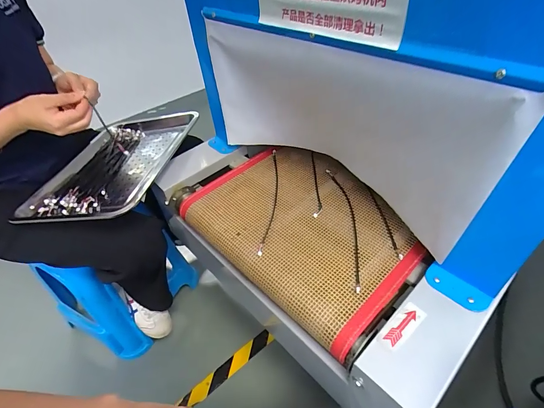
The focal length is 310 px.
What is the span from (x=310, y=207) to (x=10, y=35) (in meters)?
0.74

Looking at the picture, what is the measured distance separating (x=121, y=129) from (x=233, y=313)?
0.67m

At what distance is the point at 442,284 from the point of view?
0.42m

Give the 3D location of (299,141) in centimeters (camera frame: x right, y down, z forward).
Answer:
(5.3, -12.2, 59.9)

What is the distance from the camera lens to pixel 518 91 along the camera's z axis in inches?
10.58

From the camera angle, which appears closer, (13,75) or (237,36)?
(237,36)

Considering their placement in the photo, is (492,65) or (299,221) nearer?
(492,65)

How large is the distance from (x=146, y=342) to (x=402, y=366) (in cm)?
86.3

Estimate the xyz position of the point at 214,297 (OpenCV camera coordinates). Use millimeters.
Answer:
(-204, 331, 1099)

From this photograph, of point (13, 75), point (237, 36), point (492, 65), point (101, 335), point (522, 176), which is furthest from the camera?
point (101, 335)

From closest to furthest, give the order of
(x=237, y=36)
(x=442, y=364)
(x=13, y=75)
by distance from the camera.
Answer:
1. (x=442, y=364)
2. (x=237, y=36)
3. (x=13, y=75)

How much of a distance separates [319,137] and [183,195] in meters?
0.29

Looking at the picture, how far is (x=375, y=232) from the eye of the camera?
0.51 metres

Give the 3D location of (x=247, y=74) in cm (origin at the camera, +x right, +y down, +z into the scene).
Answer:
(-4.4, -23.5, 56.3)

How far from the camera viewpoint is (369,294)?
1.420 ft

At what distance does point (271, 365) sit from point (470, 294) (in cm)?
66.2

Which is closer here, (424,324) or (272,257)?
(424,324)

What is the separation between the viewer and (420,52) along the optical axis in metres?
0.31

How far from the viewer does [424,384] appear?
333mm

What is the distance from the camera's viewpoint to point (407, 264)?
460 mm

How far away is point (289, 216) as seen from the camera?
548mm

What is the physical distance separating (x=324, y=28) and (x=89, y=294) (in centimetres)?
87.6

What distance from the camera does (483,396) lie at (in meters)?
0.79
